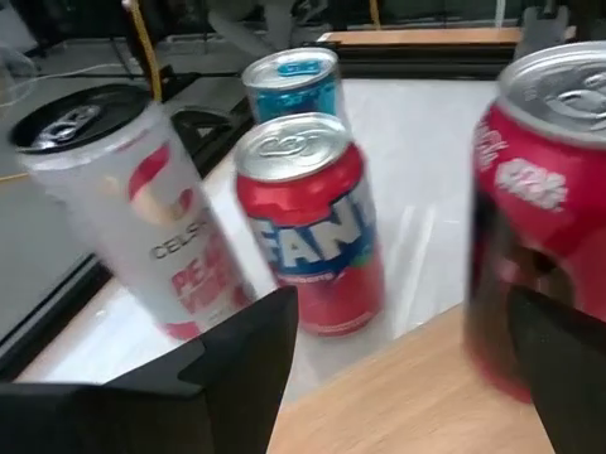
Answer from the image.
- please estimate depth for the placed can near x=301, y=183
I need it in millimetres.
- About 173 millimetres
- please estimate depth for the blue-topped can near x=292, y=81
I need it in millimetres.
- About 215 millimetres
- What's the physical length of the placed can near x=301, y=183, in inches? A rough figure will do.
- About 5 inches
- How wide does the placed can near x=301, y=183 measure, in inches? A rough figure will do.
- About 2 inches
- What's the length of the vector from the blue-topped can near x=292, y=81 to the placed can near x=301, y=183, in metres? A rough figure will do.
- About 0.07 metres
